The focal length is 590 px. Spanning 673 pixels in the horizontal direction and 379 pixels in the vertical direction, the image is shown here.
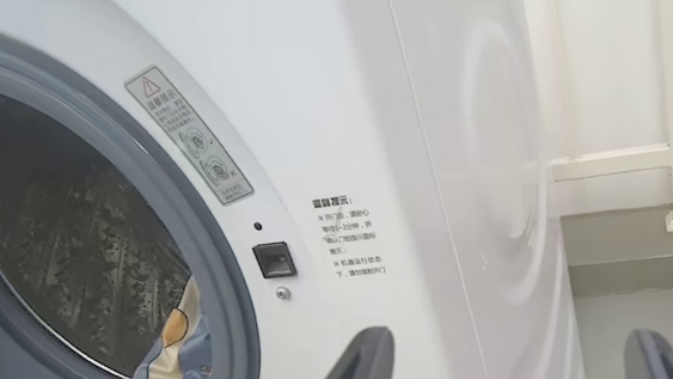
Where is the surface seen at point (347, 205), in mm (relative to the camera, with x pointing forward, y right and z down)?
(315, 6, 8)

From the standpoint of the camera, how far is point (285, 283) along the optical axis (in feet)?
1.23

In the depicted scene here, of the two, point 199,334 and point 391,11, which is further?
point 199,334

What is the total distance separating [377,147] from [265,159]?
6.1cm

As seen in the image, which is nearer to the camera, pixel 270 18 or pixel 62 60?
pixel 270 18

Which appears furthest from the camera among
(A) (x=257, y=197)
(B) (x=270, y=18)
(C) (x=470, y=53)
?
(C) (x=470, y=53)

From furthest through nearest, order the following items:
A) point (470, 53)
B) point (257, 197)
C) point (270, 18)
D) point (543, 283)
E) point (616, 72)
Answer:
point (616, 72), point (543, 283), point (470, 53), point (257, 197), point (270, 18)

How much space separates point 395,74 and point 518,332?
25.9 cm

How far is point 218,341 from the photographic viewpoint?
0.41 m

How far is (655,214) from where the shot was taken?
1206 millimetres

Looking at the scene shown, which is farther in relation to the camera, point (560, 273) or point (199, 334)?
point (560, 273)

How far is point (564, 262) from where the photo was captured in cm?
71.4

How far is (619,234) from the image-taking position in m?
1.17

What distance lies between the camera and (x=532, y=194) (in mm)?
588

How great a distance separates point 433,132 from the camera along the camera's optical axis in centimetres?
35.1

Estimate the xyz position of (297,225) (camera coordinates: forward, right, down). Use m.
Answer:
(0.332, -0.020, 0.019)

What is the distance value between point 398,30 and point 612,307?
90.8cm

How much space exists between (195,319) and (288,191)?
0.32 m

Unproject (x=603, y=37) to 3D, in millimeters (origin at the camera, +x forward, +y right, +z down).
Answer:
(1128, 516, -306)

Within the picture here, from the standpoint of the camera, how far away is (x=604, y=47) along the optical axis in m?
1.13

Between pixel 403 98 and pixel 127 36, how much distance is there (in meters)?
0.15

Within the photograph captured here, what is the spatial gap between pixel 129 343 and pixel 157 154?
1.005ft

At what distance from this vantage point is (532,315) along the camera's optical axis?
0.52 metres
